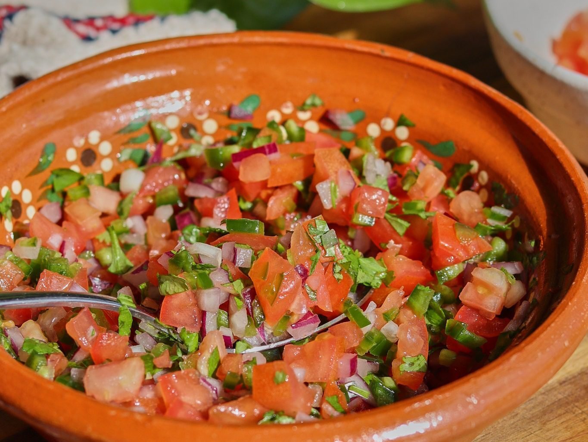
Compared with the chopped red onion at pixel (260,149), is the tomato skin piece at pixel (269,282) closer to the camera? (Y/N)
Y

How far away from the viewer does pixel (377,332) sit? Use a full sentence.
In this image, the depth of pixel (377,332) is roughly 28.2 cm.

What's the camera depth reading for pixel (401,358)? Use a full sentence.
The z-distance from the camera to pixel (401,358) is 27.7 cm.

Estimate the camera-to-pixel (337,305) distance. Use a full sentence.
Pixel (337,305) lies at roughly 28.7 cm from the camera.

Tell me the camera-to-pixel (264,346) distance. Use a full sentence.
In this image, the depth of pixel (264,346) is roughly 28.1 cm.

